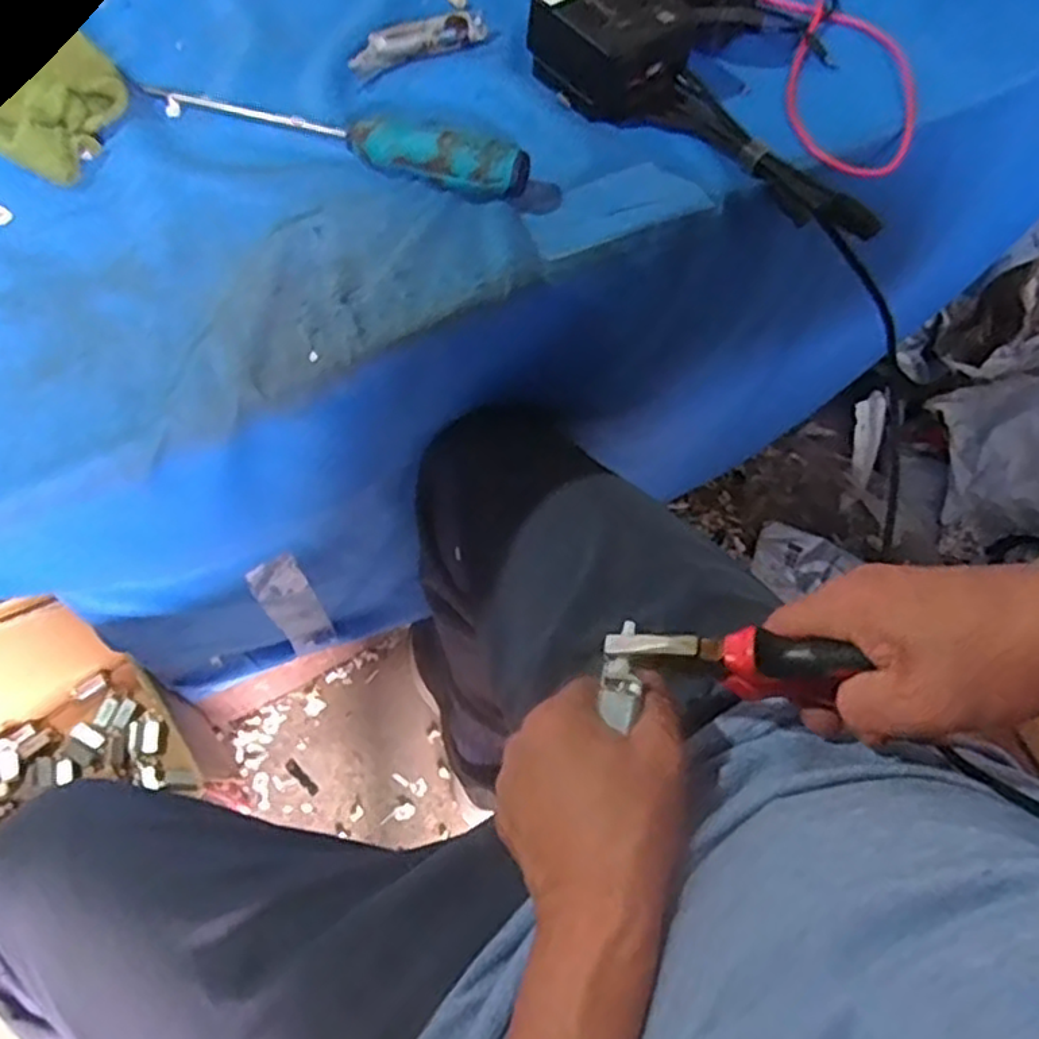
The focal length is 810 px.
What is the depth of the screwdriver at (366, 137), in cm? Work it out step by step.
Edge pixels: (138, 87), (527, 182)
Physical size across the view ≈ 23.8 cm
Apparent size = √((527 − 138)² + (182 − 87)²) = 400 px
Distance from the camera = focal length × physical size ÷ apparent size = 810 × 23.8 ÷ 400 = 48.2 cm
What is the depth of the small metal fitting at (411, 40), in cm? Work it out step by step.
Edge pixels: (348, 63), (484, 22)
Physical size across the view ≈ 9.3 cm
Apparent size = √((484 − 348)² + (63 − 22)²) = 142 px
Distance from the camera = focal length × physical size ÷ apparent size = 810 × 9.3 ÷ 142 = 53.0 cm
